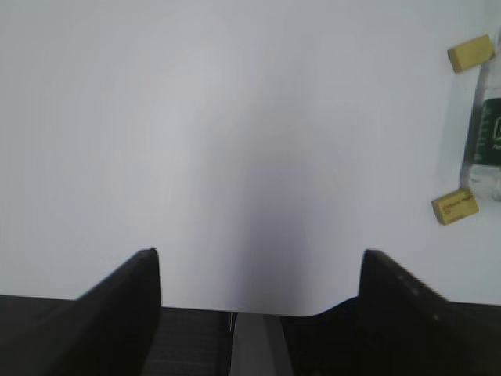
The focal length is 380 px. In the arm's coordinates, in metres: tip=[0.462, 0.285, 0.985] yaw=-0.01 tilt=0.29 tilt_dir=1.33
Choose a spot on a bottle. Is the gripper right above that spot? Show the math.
Bottle: pixel (484, 175)
Spot straight below the gripper: (237, 191)
Error right in the picture ≈ 0.198 m
Error up in the picture ≈ 0.016 m
Picture right, in the arm's axes = (cos(yaw), sin(yaw)) = (cos(-0.01), sin(-0.01)) = (1.000, -0.010)
Picture up, in the arm's axes = (-sin(yaw), cos(yaw)) = (0.010, 1.000)
Move = error right · picture right + error up · picture up = 0.198 · (1.000, -0.010) + 0.016 · (0.010, 1.000) = (0.198, 0.014) m
Goal = tip + move = (0.462, 0.285) + (0.198, 0.014) = (0.660, 0.299) m
Length of the move = √(0.198² + 0.014²) = 0.198 m
Lined up (within 0.02 m)? 0.198 ≥ 0.02, so no
